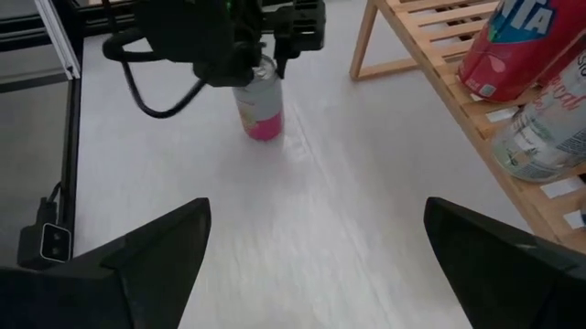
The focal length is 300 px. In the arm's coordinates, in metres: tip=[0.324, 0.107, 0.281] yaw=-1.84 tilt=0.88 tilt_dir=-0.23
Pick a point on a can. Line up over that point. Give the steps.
Can: pixel (259, 96)
Going straight down, the gripper lands at: (311, 297)
Gap right in the picture ≈ -0.060 m
Gap up in the picture ≈ 0.219 m
Picture right, in the arm's axes = (cos(yaw), sin(yaw)) = (cos(-1.84), sin(-1.84)) = (-0.266, -0.964)
Picture up, in the arm's axes = (-sin(yaw), cos(yaw)) = (0.964, -0.266)
Move = gap right * picture right + gap up * picture up = -0.060 * (-0.266, -0.964) + 0.219 * (0.964, -0.266) = (0.227, 0.000) m
Target = tip + move = (0.324, 0.107) + (0.227, 0.000) = (0.551, 0.107) m
Distance to move = sqrt(0.227^2 + 0.000^2) = 0.227 m
Lined up already (within 0.02 m)? 0.227 >= 0.02, so no
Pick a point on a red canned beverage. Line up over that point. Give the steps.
Red canned beverage: pixel (529, 31)
Going straight down, the gripper lands at: (311, 297)
Gap right in the picture ≈ 0.169 m
Gap up in the picture ≈ 0.164 m
Picture right, in the arm's axes = (cos(yaw), sin(yaw)) = (cos(-1.84), sin(-1.84)) = (-0.266, -0.964)
Picture up, in the arm's axes = (-sin(yaw), cos(yaw)) = (0.964, -0.266)
Move = gap right * picture right + gap up * picture up = 0.169 * (-0.266, -0.964) + 0.164 * (0.964, -0.266) = (0.113, -0.207) m
Target = tip + move = (0.324, 0.107) + (0.113, -0.207) = (0.437, -0.100) m
Distance to move = sqrt(0.113^2 + (-0.207)^2) = 0.236 m
Lined up already (within 0.02 m)? 0.236 >= 0.02, so no
